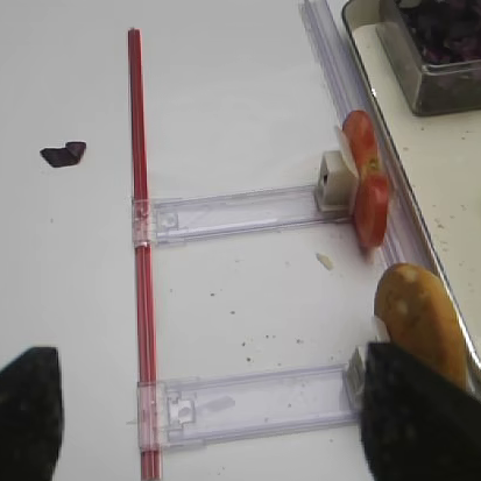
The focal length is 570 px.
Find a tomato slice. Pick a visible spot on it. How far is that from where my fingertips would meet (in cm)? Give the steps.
Where the fingertips would meet: at (213, 384), depth ≈ 12.1 cm
Tomato slice: at (372, 203), depth ≈ 34.5 cm
Forward = object depth - fingertip depth = 34.5 - 12.1 = 22.4 cm
Right of the fingertips ≈ 9.8 cm
Down from the fingertips ≈ -5.8 cm
Straight-line distance = √(forward² + right² + down²) = √(22.4² + 9.8² + (-5.8)²) = 25.1 cm
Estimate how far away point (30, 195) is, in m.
0.434
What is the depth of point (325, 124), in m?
0.453
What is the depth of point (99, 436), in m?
0.329
